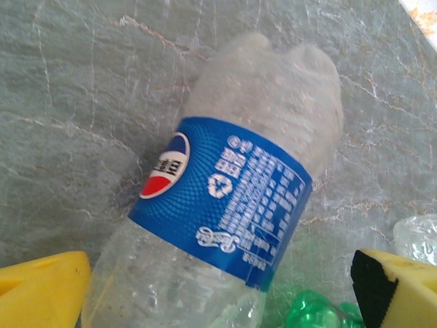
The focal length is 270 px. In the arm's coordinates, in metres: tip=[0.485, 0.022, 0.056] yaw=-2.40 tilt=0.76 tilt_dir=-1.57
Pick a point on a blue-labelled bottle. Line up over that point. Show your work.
Blue-labelled bottle: at (232, 198)
Going straight down, the gripper lands at: (218, 264)
Gap right in the image ≈ -0.006 m, ignoring height (the point only appears right of the landing spot because of the viewpoint)
Gap up in the image ≈ 0.023 m
Image right, in the arm's axes = (cos(yaw), sin(yaw)) = (cos(-2.40), sin(-2.40)) = (-0.737, -0.675)
Image up, in the arm's axes = (-sin(yaw), cos(yaw)) = (0.675, -0.737)
Move = gap right · image right + gap up · image up = -0.006 · (-0.737, -0.675) + 0.023 · (0.675, -0.737) = (0.020, -0.013) m
Target = tip + move = (0.485, 0.022) + (0.020, -0.013) = (0.505, 0.009) m
Length of the move = √(0.020² + (-0.013)²) = 0.024 m
Lined up before the move (within 0.02 m)? 0.024 ≥ 0.02, so no
